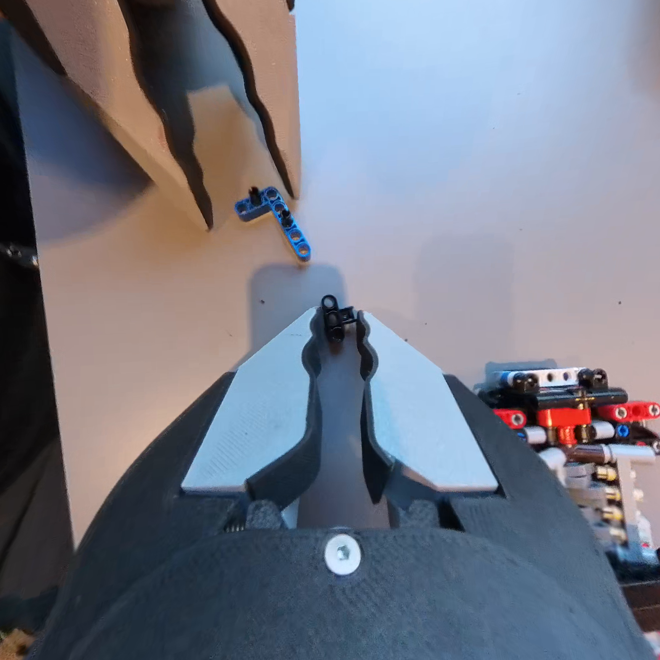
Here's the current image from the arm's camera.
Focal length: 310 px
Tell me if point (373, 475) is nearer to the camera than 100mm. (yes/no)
yes
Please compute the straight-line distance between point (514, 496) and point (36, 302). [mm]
269mm
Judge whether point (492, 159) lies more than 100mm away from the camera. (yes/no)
yes
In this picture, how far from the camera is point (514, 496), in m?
0.06m
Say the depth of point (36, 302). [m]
0.20m
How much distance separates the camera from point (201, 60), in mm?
171mm
